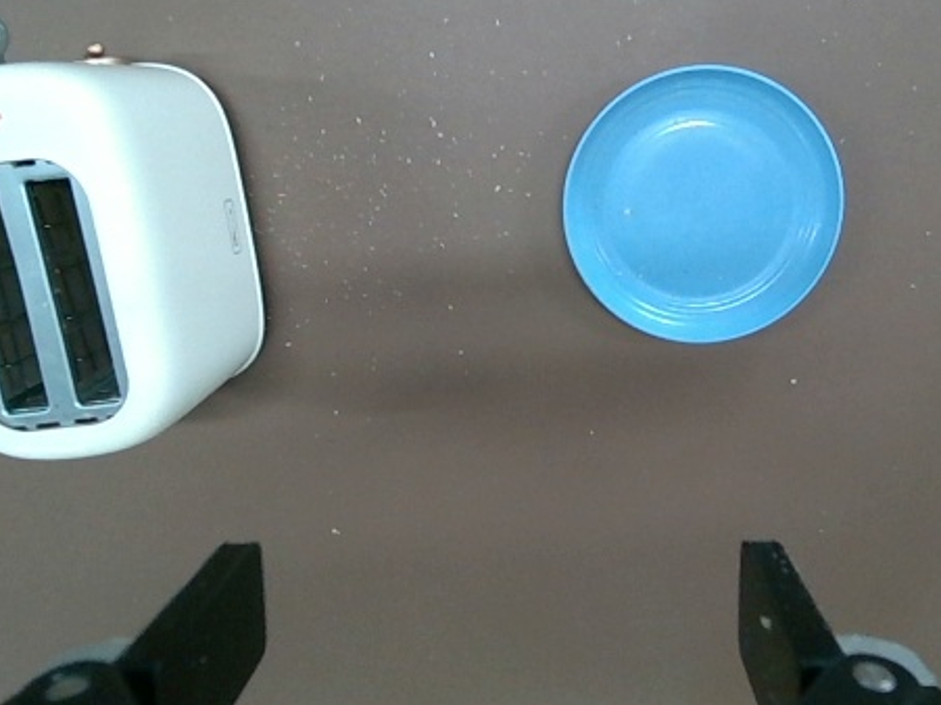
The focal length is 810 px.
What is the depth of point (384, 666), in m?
0.67
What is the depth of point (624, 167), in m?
0.58
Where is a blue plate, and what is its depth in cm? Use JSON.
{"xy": [704, 197], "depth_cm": 58.5}
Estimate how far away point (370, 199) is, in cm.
59.2
